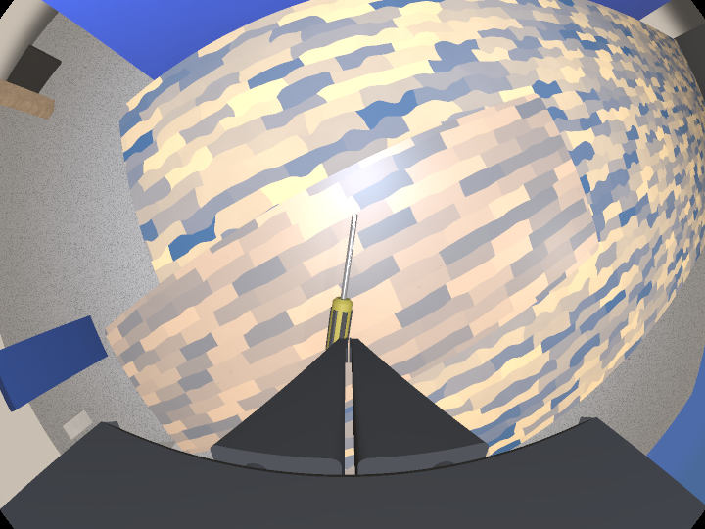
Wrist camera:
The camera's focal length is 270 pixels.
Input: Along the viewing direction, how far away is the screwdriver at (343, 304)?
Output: 0.234 meters
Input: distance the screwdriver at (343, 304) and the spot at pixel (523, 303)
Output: 0.203 meters
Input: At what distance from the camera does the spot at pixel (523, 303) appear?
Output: 0.258 meters
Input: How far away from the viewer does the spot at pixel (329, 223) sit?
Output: 0.246 meters
